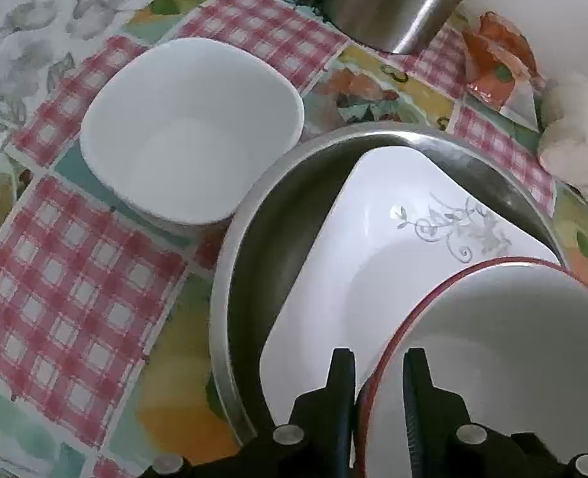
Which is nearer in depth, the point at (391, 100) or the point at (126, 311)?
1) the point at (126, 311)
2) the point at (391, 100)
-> 1
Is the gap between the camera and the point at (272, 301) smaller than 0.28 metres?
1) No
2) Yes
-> 2
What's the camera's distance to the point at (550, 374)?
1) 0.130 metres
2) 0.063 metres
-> 1
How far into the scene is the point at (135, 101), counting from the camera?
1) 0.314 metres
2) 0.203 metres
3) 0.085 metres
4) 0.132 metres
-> 2
